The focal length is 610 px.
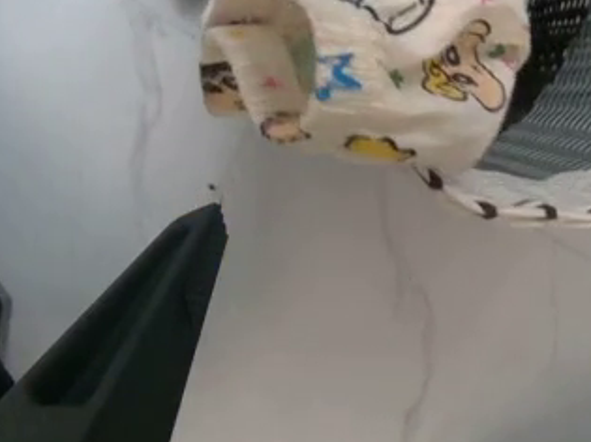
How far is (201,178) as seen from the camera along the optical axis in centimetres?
65.6

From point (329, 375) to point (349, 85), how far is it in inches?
24.04

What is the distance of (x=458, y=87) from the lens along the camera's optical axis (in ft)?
0.665

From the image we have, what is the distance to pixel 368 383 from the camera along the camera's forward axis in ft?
2.527

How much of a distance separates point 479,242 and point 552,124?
0.270 metres

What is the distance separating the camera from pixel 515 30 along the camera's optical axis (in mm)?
214

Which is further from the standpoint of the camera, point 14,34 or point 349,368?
point 349,368

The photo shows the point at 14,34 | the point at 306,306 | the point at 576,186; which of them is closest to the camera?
the point at 576,186

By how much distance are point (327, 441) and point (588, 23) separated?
572mm

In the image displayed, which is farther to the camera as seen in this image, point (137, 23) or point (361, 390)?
point (361, 390)

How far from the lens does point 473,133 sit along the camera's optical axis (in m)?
0.206

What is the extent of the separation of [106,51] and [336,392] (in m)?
0.456

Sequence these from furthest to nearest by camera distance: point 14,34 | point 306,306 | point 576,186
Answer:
point 306,306
point 14,34
point 576,186

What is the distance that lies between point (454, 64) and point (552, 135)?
1.209 feet

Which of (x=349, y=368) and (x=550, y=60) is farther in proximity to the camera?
(x=349, y=368)

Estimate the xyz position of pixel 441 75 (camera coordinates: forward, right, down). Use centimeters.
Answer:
(20.0, 4.9, -4.9)

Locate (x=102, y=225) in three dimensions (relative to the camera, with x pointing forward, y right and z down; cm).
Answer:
(63.4, -18.3, 0.5)

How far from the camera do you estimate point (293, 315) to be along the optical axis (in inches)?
28.25

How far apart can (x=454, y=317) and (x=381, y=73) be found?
66.3 cm

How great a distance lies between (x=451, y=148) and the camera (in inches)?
8.14

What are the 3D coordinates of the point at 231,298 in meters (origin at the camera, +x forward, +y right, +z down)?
(0.688, -0.066, 0.085)

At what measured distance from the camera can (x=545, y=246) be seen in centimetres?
82.7

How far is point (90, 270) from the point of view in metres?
0.640
